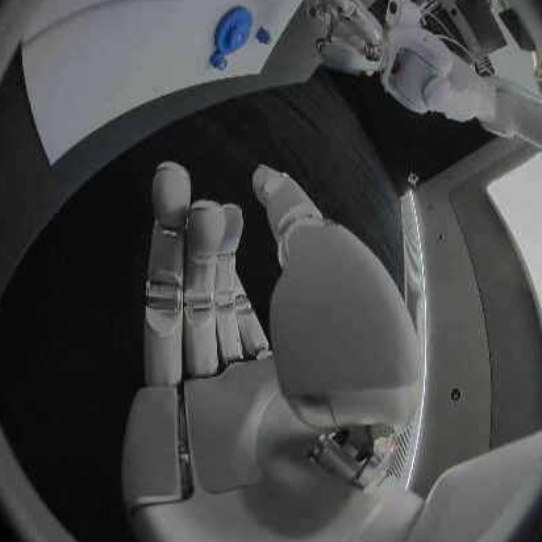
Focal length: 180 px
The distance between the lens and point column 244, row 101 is 0.92 meters.
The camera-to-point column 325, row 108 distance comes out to 1.48 meters.
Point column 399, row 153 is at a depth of 2.03 meters.
